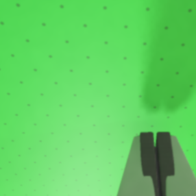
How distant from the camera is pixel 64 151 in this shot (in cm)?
14.3

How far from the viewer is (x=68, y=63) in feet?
0.330

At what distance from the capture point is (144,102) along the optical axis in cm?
11.3

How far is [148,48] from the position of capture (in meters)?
0.093

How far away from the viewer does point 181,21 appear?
8.4 cm

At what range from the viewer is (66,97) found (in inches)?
4.49

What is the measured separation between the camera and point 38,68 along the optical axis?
0.103 m

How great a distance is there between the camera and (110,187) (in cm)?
16.9

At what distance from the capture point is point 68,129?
12.9 cm
